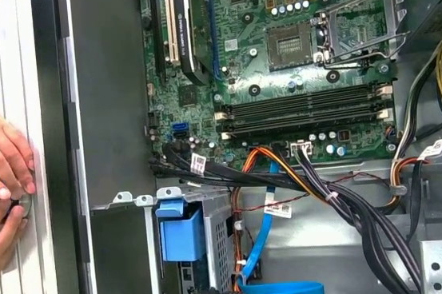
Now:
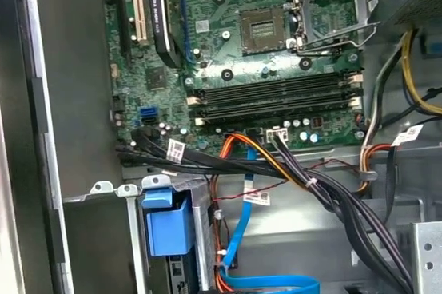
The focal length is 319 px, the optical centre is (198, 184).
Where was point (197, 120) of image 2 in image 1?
[223, 134]
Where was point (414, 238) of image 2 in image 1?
[422, 256]
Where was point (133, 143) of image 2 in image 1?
[165, 156]
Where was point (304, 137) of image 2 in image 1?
[330, 150]
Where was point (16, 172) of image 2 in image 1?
[52, 183]
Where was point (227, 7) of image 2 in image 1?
[255, 26]
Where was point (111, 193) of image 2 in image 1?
[131, 203]
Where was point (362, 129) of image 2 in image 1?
[393, 141]
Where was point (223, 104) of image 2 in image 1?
[250, 118]
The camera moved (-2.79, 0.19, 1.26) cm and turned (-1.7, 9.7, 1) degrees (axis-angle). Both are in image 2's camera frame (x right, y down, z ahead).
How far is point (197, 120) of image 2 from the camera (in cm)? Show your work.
In image 1: (223, 134)
Lens distortion: small
Corrected for the turn = (223, 134) rotated by (1.7, -9.7, -1) degrees = (168, 124)
Disparity in x = 168 - 197 = -29 px
Pixels from centre = 168 - 198 = -30 px
Depth = (focal length * move right - pixels from centre * move ahead) / disparity = (319 * (-2.79) - (-30) * 1.26) / (-29) = (-890.01 - (-37.8)) / (-29) = -852.21 / (-29) = 29.4 cm
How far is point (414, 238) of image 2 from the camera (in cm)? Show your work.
In image 1: (422, 256)
Lens distortion: small
Corrected for the turn = (422, 256) rotated by (1.7, -9.7, -1) degrees = (349, 237)
Disparity in x = 349 - 414 = -65 px
Pixels from centre = 349 - 198 = 151 px
Depth = (focal length * move right - pixels from centre * move ahead) / disparity = (319 * (-2.79) - 151 * 1.26) / (-65) = (-890.01 - 190.26) / (-65) = -1080.27 / (-65) = 16.6 cm
